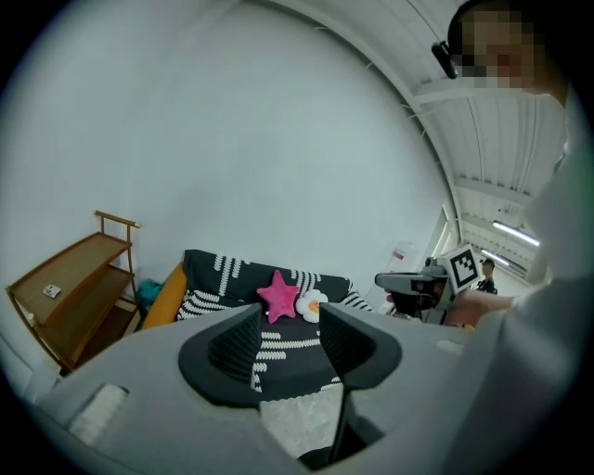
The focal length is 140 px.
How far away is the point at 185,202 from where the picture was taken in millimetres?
745

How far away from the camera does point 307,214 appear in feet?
3.53

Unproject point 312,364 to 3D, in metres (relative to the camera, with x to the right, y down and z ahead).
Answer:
(0.100, 0.784, 0.671)

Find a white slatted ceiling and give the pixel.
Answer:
(483, 140)

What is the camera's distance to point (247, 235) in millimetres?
959

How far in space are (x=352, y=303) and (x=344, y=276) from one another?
0.985 feet

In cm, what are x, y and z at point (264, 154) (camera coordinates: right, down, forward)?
(-20.2, -53.2, 83.4)

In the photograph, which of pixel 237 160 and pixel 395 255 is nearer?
pixel 237 160

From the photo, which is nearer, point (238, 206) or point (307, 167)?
point (238, 206)

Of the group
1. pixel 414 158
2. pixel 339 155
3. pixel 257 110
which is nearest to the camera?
pixel 257 110

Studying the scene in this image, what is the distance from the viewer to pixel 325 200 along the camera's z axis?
109.3 cm

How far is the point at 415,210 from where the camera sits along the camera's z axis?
1.65 metres

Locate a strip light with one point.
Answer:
[515, 231]

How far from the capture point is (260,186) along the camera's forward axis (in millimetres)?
891

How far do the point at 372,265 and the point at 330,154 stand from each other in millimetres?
1364

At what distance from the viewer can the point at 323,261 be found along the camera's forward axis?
127.9cm

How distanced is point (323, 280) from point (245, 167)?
1.16 metres

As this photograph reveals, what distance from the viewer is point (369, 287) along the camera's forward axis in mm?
1738

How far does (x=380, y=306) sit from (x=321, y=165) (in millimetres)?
1840
